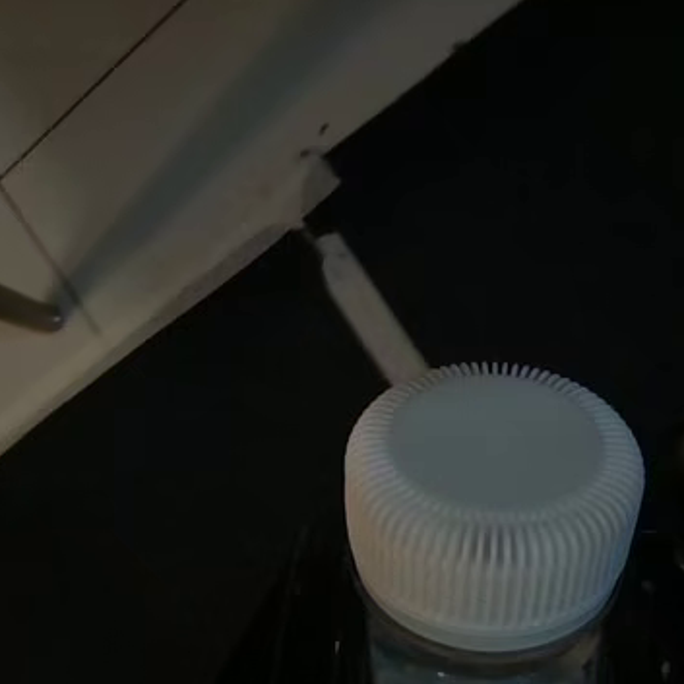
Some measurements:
Q: gripper aperture needed for the white ribbed cap? Use a full sentence.
A: The real width of the white ribbed cap is roughly 0.028 metres.
Q: distance from camera to the white ribbed cap? Use a full sentence.
A: The distance between the lens and the white ribbed cap is 0.074 metres.
